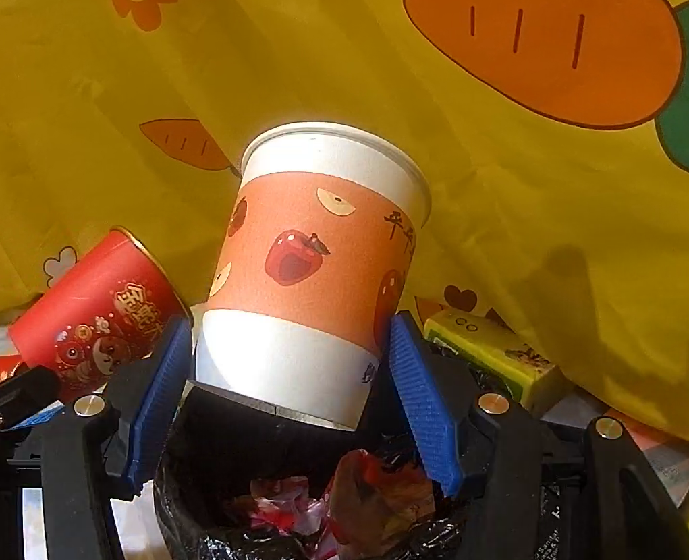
[request] how far away is point column 160, row 500 from the camera in this shot
Answer in millimetres.
[reply] 211 millimetres.
[request] Depth difference? point column 463, row 337 vs. point column 482, row 434. Answer in millimetres.
[reply] 279 millimetres.
[request] How far off is point column 582, row 69 from whoever took this picture, in millimetres?
[reply] 134 millimetres.
[request] distance camera point column 95, row 173
Answer in millimetres.
[reply] 455 millimetres.
[request] Estimate how far point column 463, row 337 lies from point column 76, row 100 in the physical scene. Answer in millimetres.
[reply] 537 millimetres.
[request] Which has the larger distance to the camera, point column 210, row 361 or point column 76, row 100?
[reply] Point column 76, row 100.
